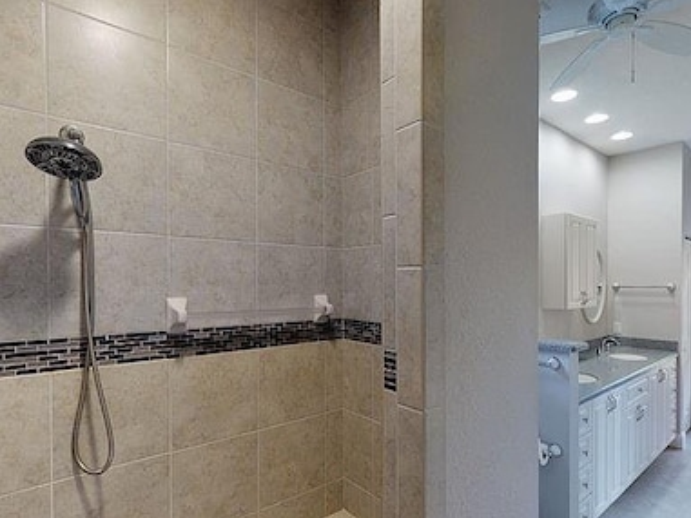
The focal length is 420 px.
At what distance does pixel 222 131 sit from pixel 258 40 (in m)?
0.41

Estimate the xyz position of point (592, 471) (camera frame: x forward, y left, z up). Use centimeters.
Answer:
(255, -146, -128)

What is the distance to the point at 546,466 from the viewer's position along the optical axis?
2363mm

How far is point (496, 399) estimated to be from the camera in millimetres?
1048

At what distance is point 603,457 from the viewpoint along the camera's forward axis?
8.74 feet

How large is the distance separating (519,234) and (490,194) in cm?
16

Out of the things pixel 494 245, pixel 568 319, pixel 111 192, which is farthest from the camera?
pixel 568 319

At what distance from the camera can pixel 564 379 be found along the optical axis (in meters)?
2.29

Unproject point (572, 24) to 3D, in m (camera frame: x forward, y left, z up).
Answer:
(2.25, -1.10, 1.14)

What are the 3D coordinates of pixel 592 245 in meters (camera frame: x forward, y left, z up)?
(3.72, -2.05, 0.10)

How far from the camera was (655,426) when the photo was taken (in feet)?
11.4

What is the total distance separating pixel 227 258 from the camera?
1.53 m

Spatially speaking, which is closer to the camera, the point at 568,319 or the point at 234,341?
the point at 234,341

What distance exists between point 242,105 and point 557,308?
2.86m

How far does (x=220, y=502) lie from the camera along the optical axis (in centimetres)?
144

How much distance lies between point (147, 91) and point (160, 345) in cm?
83

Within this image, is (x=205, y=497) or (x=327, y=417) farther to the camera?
(x=327, y=417)

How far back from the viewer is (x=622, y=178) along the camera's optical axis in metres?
4.49

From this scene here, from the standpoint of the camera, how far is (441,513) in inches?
34.3

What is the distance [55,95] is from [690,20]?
9.38ft

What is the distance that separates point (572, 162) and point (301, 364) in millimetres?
3368

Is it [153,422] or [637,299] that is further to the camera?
[637,299]

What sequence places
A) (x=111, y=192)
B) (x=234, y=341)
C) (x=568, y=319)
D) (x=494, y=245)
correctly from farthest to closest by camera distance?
1. (x=568, y=319)
2. (x=234, y=341)
3. (x=111, y=192)
4. (x=494, y=245)
